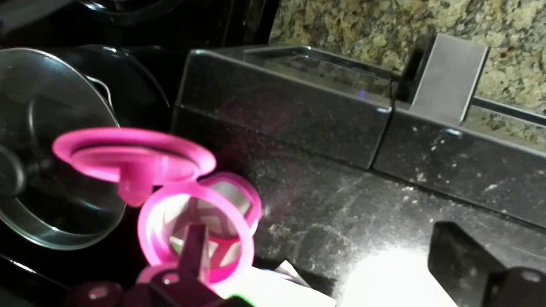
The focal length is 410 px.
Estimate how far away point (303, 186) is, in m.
0.196
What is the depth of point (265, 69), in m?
0.185
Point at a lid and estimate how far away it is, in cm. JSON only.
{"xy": [28, 100], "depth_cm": 42.5}
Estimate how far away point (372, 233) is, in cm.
19.3
